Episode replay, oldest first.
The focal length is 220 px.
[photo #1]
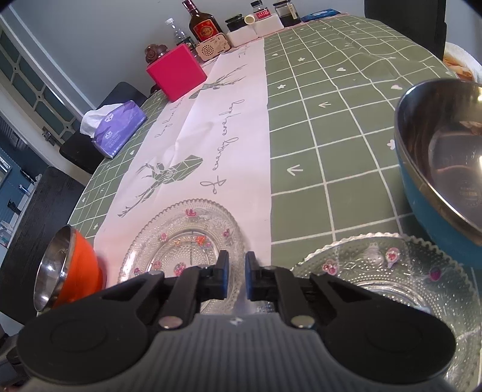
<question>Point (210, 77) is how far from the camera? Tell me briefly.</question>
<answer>The z-distance from the camera to point (210, 77) is 519mm.</answer>
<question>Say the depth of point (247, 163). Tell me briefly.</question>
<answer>Point (247, 163) sits 243mm from the camera.</answer>
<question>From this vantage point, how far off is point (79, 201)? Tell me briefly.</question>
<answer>The image puts point (79, 201) at a depth of 476mm.</answer>
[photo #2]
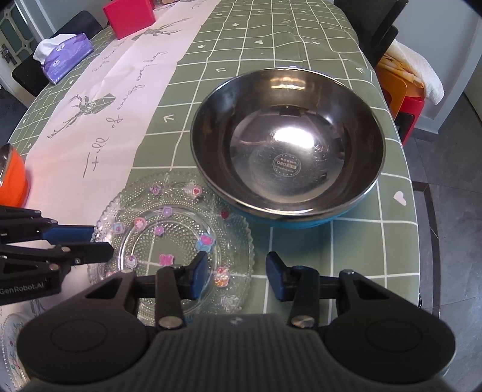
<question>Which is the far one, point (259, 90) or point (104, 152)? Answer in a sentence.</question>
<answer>Of point (259, 90) and point (104, 152), the more distant from the viewpoint is point (104, 152).</answer>
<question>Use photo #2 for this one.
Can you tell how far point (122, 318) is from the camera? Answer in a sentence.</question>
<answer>From where the picture was taken, point (122, 318) is about 53mm away.</answer>
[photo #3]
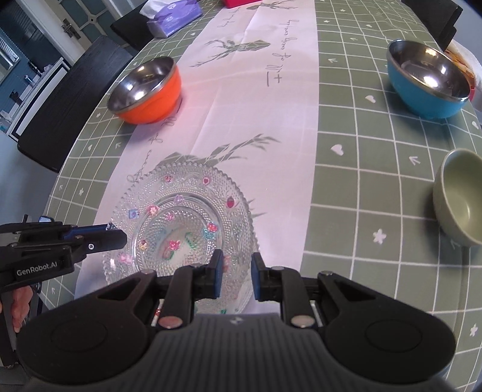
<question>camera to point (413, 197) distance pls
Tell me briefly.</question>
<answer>The range from the camera to point (413, 197) is 188mm.</answer>
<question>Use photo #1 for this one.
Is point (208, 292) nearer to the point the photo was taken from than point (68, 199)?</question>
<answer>yes</answer>
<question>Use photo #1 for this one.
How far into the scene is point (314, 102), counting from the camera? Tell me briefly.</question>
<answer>The image puts point (314, 102) at a depth of 253mm.</answer>
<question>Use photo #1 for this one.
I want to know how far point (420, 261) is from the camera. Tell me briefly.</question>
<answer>From the lens, point (420, 261) is about 107mm away.</answer>
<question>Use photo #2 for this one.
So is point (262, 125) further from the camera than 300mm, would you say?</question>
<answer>no</answer>
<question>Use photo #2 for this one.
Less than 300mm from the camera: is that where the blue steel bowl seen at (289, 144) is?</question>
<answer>yes</answer>
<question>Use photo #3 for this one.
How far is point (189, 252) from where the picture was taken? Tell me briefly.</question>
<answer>Point (189, 252) lies at roughly 185mm from the camera.</answer>
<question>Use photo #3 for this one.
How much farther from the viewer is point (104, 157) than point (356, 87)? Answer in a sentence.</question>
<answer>How much farther point (104, 157) is than point (356, 87) from the camera: 93mm.</answer>
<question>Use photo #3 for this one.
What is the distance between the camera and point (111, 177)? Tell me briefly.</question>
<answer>In camera coordinates, point (111, 177) has a depth of 326mm.</answer>
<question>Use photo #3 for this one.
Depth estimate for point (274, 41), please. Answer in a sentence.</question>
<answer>Seen from the camera, point (274, 41) lies at a depth of 356mm.</answer>
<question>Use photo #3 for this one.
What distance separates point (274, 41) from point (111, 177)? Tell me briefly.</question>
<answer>The straight-line distance between point (274, 41) and point (111, 177) is 392mm.</answer>
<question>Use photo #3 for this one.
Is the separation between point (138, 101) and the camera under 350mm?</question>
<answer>yes</answer>
